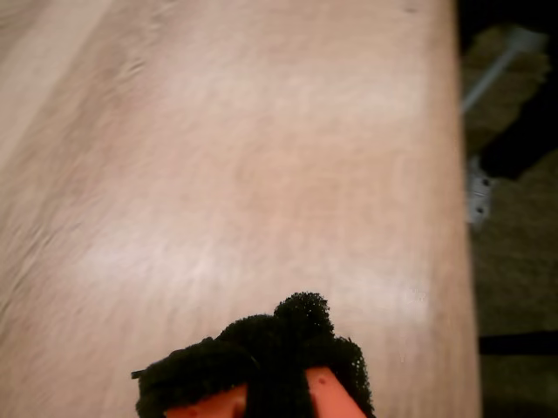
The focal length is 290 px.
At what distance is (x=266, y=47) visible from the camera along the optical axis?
0.24m

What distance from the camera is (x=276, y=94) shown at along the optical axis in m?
0.22

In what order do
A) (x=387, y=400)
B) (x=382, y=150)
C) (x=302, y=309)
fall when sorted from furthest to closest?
1. (x=382, y=150)
2. (x=387, y=400)
3. (x=302, y=309)

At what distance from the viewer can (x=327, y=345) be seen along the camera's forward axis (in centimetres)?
8.1

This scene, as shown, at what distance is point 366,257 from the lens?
0.17 meters

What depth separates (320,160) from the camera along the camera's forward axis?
0.20 metres

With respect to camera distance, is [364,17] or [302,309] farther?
[364,17]

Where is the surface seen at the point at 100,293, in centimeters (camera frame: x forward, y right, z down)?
(17.7, -9.1, 5.1)

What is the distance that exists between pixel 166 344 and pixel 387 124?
19.9 centimetres

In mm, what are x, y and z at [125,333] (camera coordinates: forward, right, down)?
(166, -72, 70)

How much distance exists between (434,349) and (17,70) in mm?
388

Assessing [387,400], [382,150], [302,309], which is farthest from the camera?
[382,150]

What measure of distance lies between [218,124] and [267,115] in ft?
0.12

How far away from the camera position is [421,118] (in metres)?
0.21

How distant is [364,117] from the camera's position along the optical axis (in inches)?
8.27

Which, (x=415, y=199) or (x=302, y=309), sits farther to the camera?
(x=415, y=199)

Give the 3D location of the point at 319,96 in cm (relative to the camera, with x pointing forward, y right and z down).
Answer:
(22.0, 4.8, -8.3)

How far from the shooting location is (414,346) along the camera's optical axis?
0.15 metres

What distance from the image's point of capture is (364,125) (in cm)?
20.8

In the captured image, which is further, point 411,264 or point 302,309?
point 411,264

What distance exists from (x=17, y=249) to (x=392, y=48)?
0.30 m

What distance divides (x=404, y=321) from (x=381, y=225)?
5.4 cm

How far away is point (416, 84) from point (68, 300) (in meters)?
0.28
